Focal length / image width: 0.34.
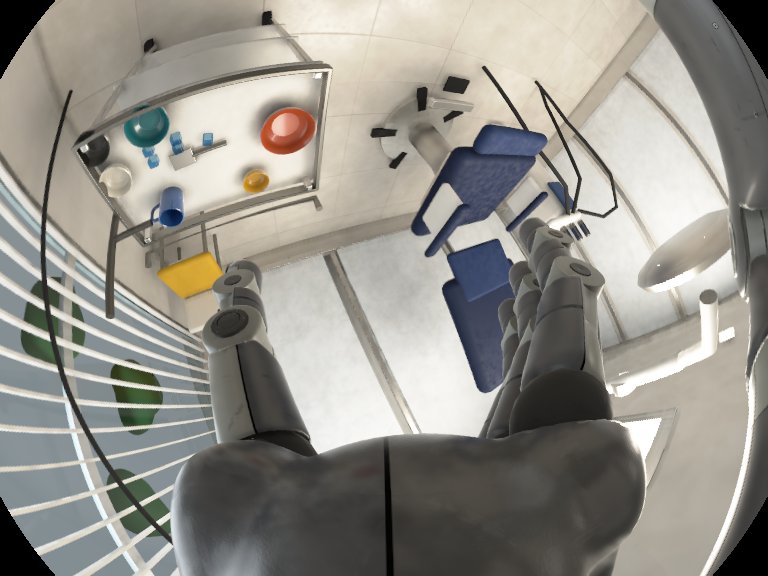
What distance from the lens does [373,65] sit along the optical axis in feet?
3.95

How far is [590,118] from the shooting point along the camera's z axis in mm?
2061

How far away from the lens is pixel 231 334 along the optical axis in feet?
0.29

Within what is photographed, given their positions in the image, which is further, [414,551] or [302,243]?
[302,243]

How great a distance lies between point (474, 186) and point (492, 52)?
119.7cm

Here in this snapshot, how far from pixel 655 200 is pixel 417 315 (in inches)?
125.07

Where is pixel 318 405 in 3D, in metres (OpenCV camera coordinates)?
(-0.565, 1.013, 2.069)

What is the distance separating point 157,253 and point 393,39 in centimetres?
239.8

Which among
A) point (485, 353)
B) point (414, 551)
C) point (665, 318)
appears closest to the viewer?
point (414, 551)

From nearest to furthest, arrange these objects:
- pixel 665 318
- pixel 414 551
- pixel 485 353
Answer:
1. pixel 414 551
2. pixel 485 353
3. pixel 665 318

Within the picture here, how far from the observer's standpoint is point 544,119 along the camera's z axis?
226.4 cm

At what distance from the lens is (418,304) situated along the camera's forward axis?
2.69m

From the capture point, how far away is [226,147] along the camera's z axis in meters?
0.55

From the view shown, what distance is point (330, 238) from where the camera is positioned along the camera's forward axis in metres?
2.78

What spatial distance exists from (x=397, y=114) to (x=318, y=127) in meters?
1.33

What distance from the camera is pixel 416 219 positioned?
1.69 metres

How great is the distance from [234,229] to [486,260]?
2.08 m

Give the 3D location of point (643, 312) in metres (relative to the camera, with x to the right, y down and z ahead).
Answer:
(3.364, 0.318, 2.218)

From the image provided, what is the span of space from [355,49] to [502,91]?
110.2cm

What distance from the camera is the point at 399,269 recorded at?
2.79 metres

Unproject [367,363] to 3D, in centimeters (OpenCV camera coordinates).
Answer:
(-15.0, 68.6, 232.4)

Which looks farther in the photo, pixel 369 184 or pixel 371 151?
pixel 369 184

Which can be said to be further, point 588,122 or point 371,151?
point 588,122
